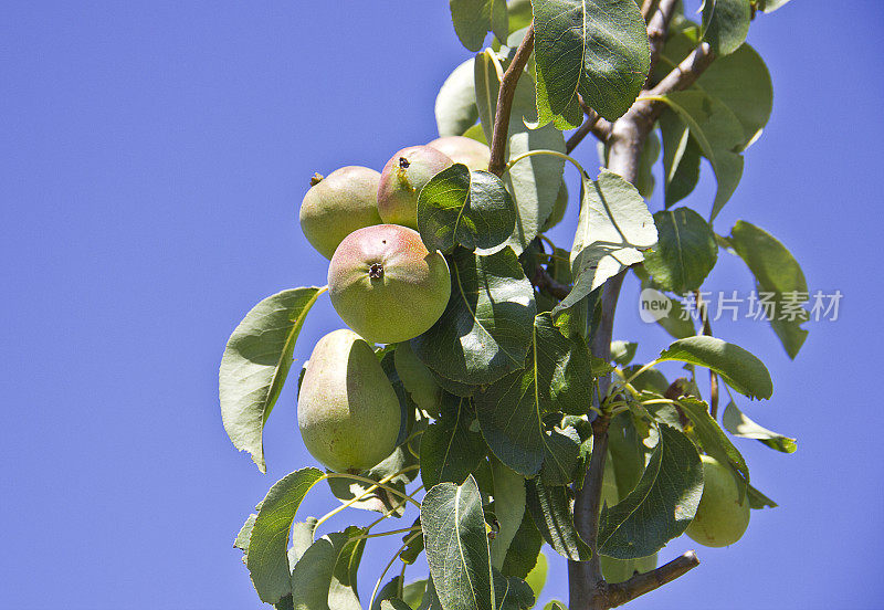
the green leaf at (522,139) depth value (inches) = 31.2
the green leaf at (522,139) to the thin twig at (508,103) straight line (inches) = 3.1
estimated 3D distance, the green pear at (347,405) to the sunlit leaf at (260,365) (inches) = 3.8
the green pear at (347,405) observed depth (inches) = 28.0
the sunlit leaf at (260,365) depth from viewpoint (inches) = 31.0
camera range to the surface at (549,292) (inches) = 32.6
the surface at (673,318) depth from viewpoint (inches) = 39.6
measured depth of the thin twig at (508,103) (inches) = 28.1
